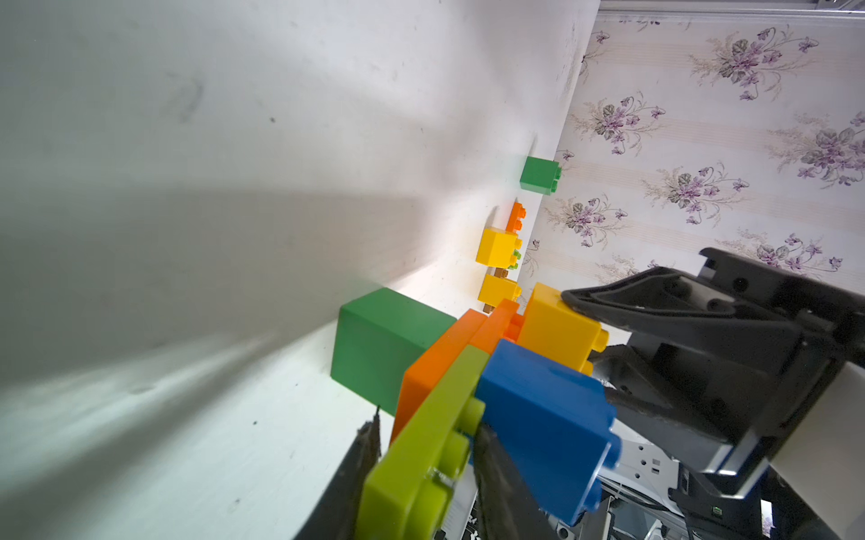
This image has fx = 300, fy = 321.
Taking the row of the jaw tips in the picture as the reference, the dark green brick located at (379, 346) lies above it.
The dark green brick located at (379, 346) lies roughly 1.4 inches from the fingertips.
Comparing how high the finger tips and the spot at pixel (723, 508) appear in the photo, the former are higher.
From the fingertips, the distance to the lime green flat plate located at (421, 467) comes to 1.4 inches.
